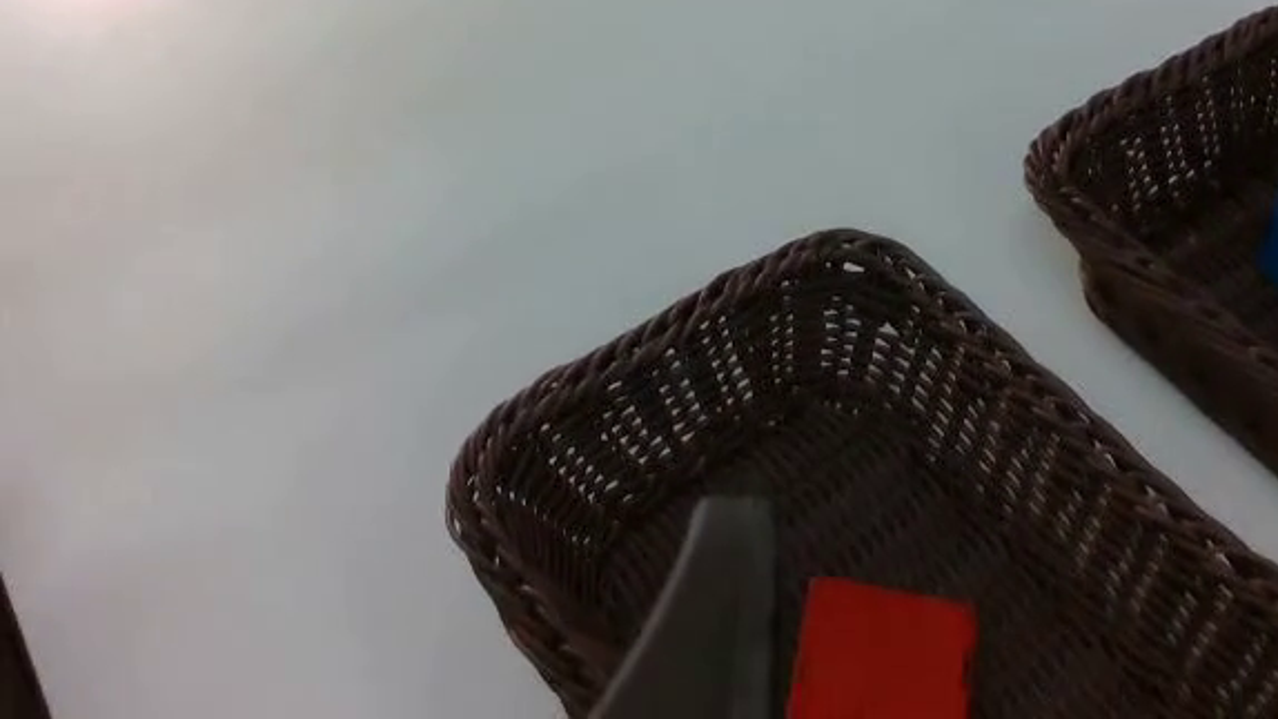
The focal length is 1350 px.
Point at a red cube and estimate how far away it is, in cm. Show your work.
Location: (885, 660)
Edge pixels: (798, 646), (969, 662)
Apparent span = √((969 - 798)² + (662 - 646)²) = 172 px
Real span ≈ 4.9 cm
Distance = focal length · real span / apparent span = 1350 · 4.9 / 172 = 38.5 cm
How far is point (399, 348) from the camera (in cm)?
55.3
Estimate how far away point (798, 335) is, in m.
0.512
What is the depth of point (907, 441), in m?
0.504
